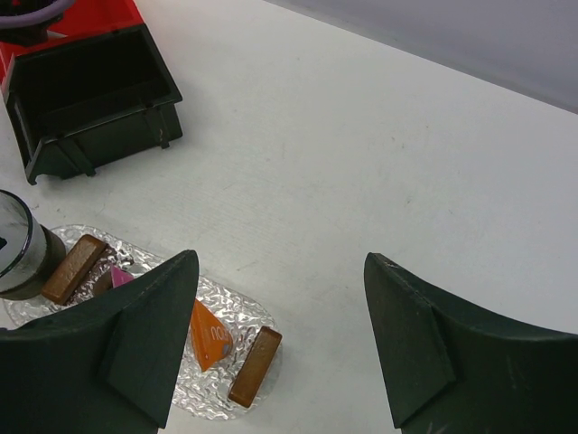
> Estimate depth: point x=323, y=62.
approximately 0.516 m
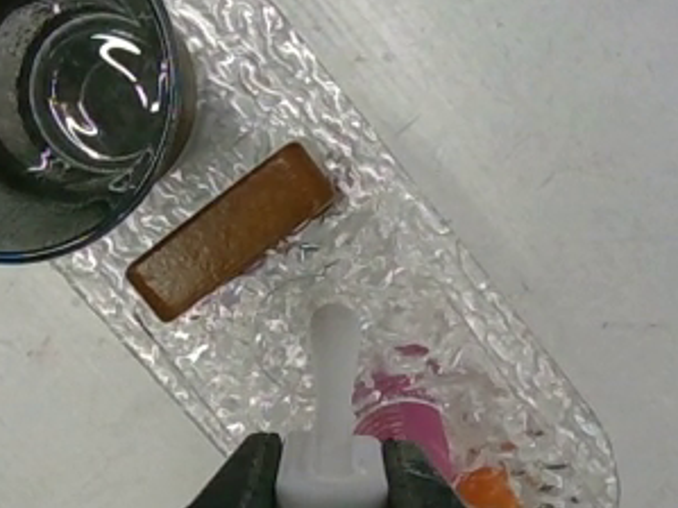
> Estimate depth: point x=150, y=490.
approximately 0.336 m
